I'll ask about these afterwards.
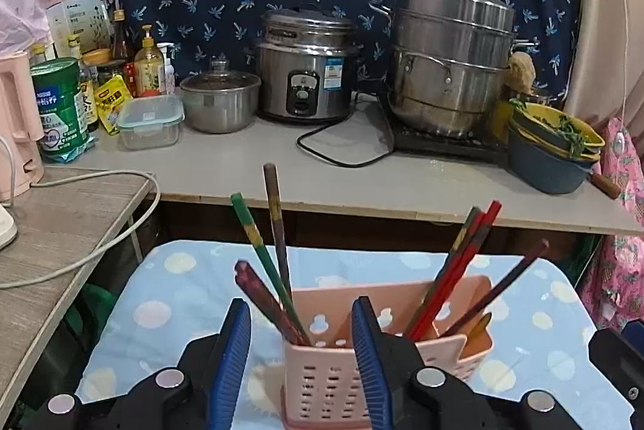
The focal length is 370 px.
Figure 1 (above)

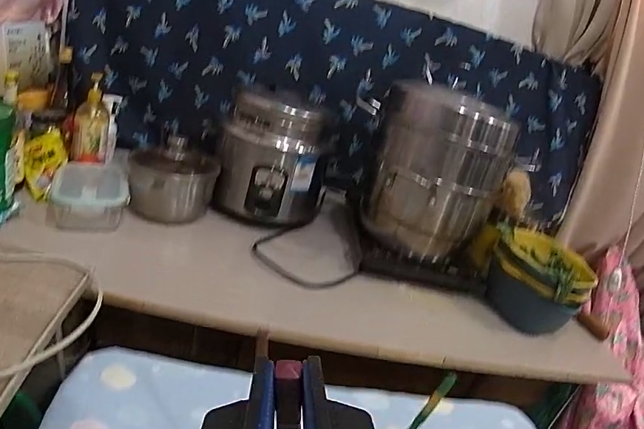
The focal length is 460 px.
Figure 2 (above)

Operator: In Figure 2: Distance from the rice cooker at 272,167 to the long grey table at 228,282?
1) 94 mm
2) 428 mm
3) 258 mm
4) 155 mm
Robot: 3)
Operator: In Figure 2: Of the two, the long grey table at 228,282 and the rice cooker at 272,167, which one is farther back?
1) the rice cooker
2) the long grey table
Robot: 1)
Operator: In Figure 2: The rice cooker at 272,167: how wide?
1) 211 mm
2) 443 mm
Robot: 1)
